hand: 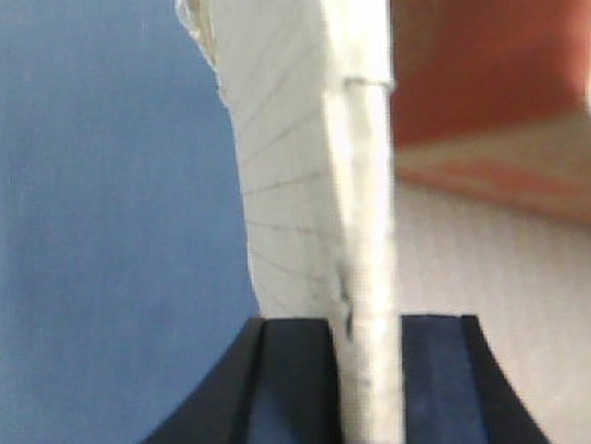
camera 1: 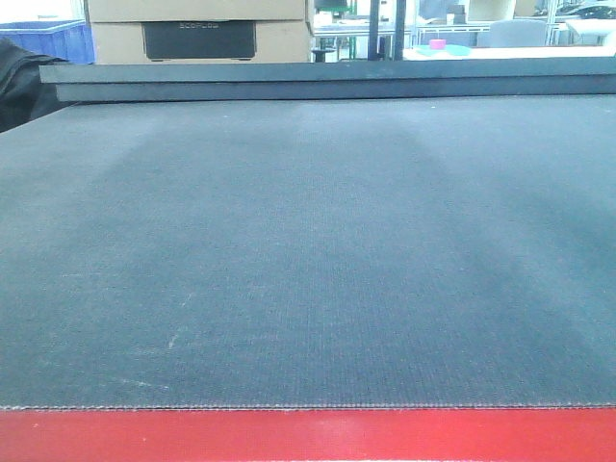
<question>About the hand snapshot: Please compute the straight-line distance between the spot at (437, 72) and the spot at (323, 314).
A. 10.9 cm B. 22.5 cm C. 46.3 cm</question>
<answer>A</answer>
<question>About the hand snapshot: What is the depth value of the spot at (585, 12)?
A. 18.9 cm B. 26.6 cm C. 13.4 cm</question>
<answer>C</answer>
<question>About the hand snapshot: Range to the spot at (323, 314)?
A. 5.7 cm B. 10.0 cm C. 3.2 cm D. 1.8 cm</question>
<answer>B</answer>
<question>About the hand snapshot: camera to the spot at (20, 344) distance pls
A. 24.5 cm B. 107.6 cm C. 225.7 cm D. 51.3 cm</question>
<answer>D</answer>
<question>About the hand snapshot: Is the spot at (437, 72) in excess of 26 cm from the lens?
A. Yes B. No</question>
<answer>B</answer>
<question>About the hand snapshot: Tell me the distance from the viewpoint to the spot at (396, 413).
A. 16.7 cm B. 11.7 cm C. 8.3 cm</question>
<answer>C</answer>
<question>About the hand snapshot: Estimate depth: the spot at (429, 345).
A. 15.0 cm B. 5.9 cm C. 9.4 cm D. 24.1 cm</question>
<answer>C</answer>
